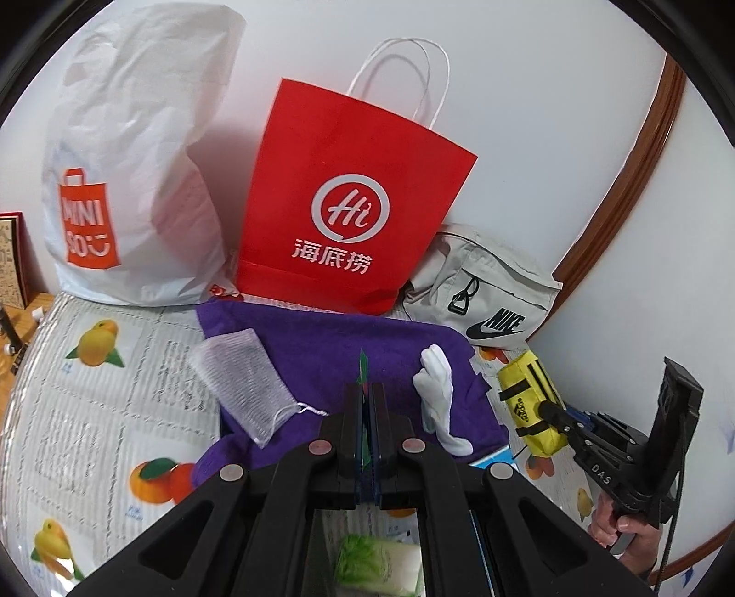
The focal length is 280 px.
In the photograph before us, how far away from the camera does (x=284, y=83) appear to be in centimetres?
18.7

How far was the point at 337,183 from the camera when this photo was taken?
0.27 metres

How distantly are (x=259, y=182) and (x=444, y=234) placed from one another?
10.44 inches

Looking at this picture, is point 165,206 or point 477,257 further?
point 477,257

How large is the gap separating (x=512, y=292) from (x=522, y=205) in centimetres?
19.8

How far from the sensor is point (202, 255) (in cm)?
27.7

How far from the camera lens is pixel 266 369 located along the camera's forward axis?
0.28 metres

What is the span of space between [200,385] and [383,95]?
426 mm

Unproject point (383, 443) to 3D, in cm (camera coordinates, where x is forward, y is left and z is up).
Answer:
(7.5, -0.6, -3.6)

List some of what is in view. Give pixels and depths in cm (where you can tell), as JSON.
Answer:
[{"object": "green-white packet", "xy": [377, 565]}, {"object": "purple towel", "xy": [331, 349], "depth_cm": 35.1}, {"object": "yellow pouch", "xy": [528, 400], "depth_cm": 23.6}, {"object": "bed sheet", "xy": [92, 413]}, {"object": "red paper bag", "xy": [349, 198], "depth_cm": 28.5}, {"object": "mesh bag", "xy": [239, 372]}]

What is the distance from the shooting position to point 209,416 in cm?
23.3

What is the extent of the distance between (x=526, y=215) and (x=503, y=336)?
26.0 centimetres

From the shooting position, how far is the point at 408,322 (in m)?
0.40

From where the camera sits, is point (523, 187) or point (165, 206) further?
point (523, 187)

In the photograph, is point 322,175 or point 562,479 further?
point 562,479

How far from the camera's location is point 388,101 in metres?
0.31

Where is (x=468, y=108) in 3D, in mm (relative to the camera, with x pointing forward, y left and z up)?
(321, -162, 324)

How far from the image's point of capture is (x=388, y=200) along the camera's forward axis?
0.963ft
